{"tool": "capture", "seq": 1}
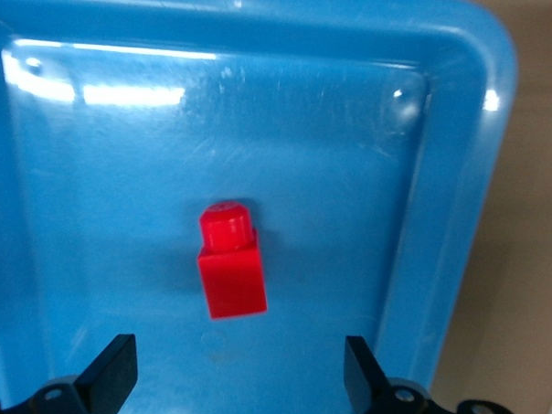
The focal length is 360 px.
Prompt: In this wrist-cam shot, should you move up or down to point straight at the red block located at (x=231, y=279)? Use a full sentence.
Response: In the wrist camera image, pointing straight at the red block located at (x=231, y=279) requires the gripper to move up.

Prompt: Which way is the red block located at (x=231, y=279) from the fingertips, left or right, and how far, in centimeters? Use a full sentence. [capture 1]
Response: Taken left-right from the claw, the red block located at (x=231, y=279) is located 0.6 centimeters to the left.

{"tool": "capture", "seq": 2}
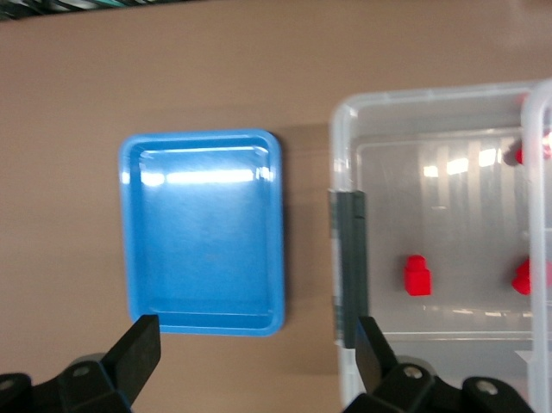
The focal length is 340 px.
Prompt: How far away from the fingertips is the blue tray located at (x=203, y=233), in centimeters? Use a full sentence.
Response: Measured from the fingertips, the blue tray located at (x=203, y=233) is 42.2 centimeters away.

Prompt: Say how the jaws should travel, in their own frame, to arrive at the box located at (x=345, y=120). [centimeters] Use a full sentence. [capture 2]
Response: Your fingertips get to the box located at (x=345, y=120) if you move the hand 8.3 centimeters to the right, 14.2 centimeters up and 21.3 centimeters forward.

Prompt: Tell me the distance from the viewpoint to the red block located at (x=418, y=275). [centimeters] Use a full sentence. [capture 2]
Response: Looking through the camera, the red block located at (x=418, y=275) is about 49.4 centimeters away.

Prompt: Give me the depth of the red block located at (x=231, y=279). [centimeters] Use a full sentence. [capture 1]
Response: The range from the camera to the red block located at (x=231, y=279) is 18.7 centimeters.

